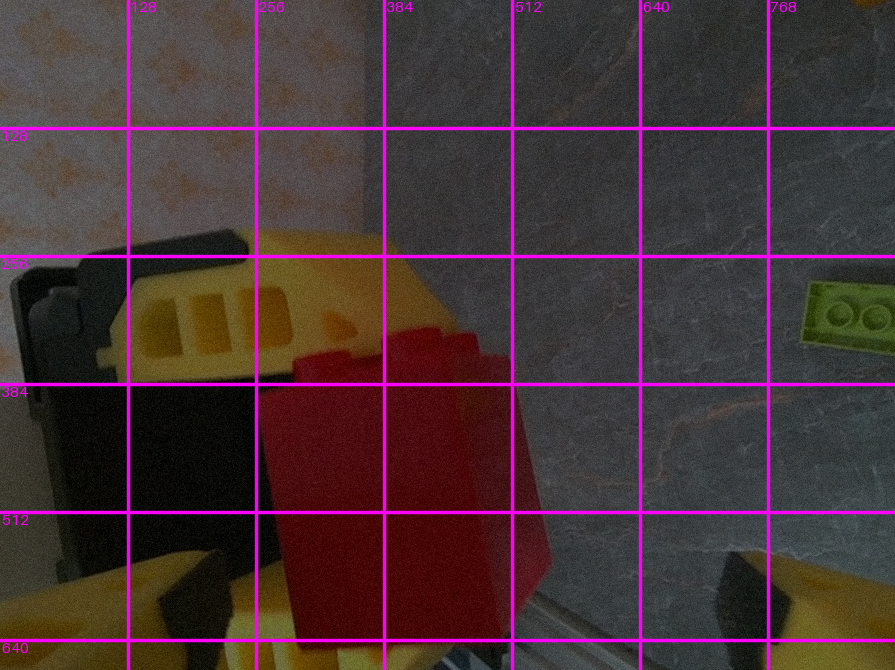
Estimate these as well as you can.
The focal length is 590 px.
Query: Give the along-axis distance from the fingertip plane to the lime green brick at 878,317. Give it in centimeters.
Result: about 18.5 cm
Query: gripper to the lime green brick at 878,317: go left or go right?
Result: right
